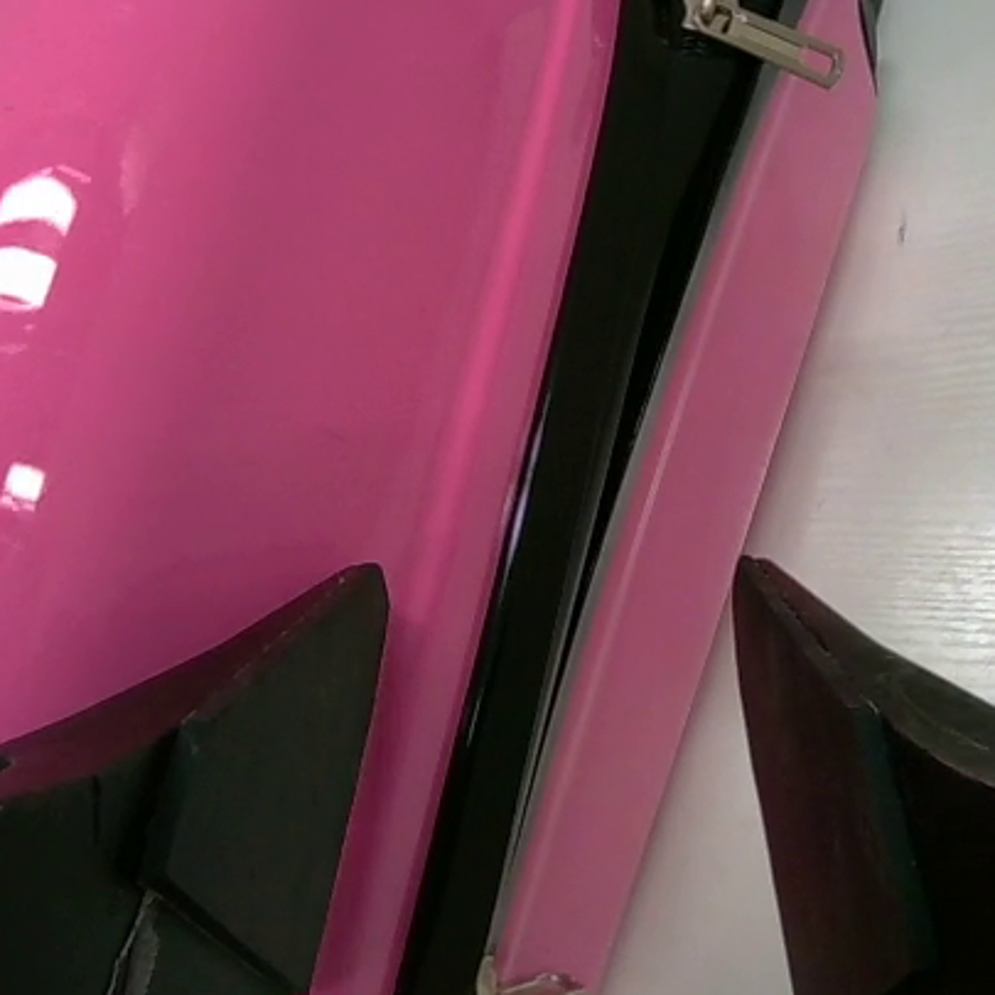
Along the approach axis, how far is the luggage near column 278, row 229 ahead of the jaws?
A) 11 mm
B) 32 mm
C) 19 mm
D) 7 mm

B) 32 mm

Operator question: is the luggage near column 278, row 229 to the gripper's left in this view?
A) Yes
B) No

A) Yes

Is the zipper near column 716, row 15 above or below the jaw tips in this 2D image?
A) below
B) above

B) above

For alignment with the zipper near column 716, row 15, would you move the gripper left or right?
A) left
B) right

B) right

